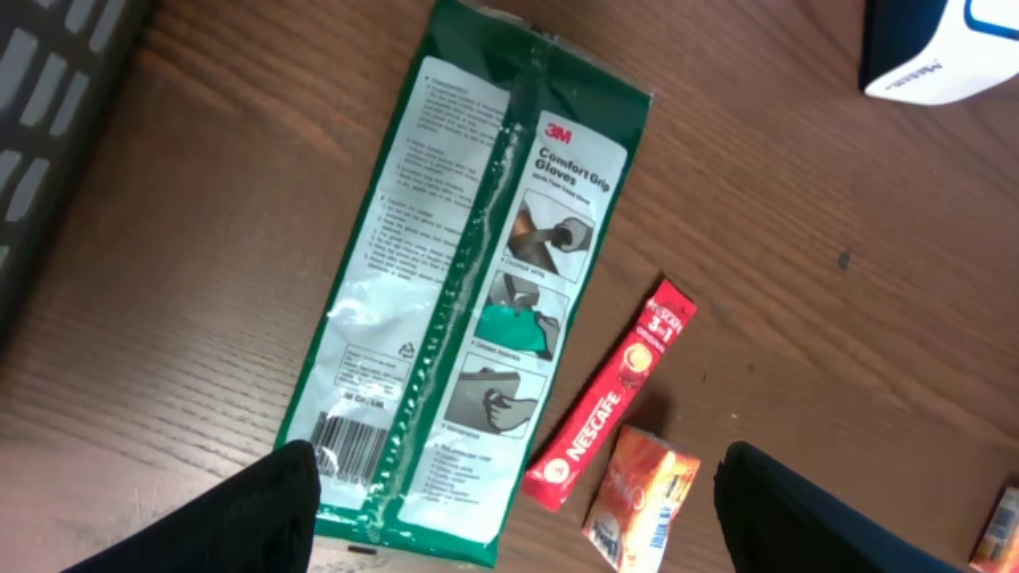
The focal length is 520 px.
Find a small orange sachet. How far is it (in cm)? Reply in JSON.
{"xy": [639, 497], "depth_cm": 28.4}
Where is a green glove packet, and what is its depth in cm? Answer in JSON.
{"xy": [480, 287], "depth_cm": 28.2}
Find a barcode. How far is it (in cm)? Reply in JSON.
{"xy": [344, 444], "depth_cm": 26.8}
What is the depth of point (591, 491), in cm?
32.8
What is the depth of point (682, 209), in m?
0.335
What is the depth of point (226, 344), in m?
0.263
